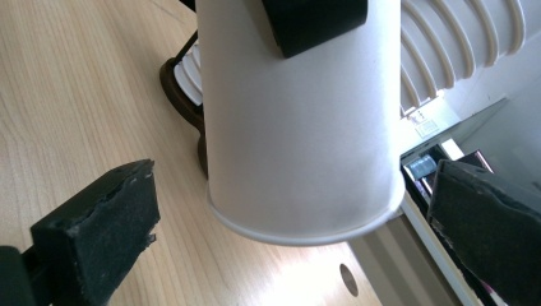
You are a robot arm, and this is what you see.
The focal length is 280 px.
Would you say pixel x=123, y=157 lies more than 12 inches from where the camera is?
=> no
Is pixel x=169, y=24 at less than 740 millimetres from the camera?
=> yes
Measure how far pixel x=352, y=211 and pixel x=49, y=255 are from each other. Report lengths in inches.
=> 3.2 inches
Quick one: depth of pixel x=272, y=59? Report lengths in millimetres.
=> 79 millimetres
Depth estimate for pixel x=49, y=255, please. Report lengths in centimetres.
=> 5.0 centimetres
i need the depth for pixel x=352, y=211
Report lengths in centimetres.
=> 9.6 centimetres
